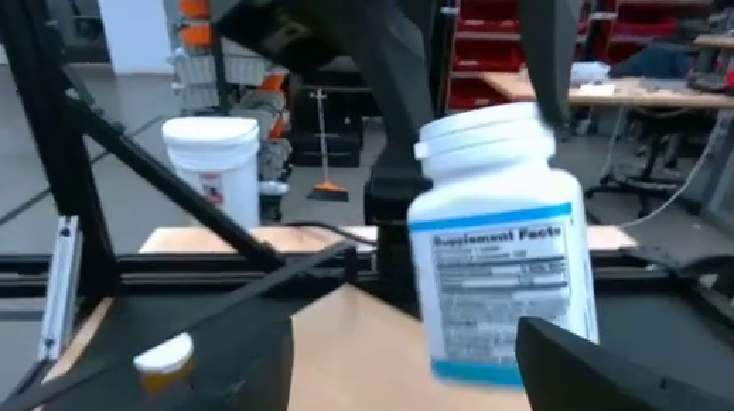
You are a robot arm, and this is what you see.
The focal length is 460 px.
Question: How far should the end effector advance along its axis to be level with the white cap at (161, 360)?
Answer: Roughly 8.4 in.

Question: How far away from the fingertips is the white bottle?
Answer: 1.7 in away.

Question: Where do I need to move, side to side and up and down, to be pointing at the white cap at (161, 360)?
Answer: Correction is 6.6 in left and 5.8 in down.

